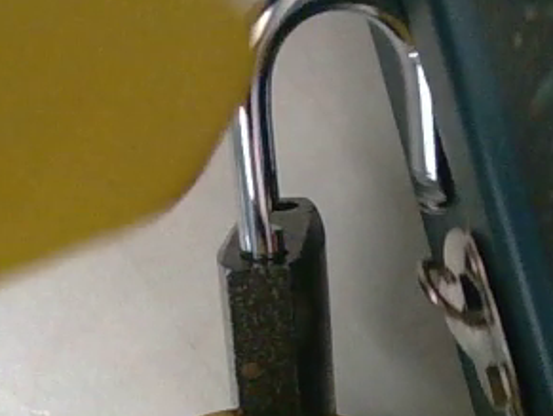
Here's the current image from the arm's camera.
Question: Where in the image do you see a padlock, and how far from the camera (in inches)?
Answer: column 276, row 329, 3.4 inches

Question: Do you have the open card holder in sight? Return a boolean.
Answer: False

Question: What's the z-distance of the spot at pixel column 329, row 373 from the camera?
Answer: ~3.7 inches

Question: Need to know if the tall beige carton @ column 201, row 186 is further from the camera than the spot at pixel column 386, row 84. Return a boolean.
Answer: Not found

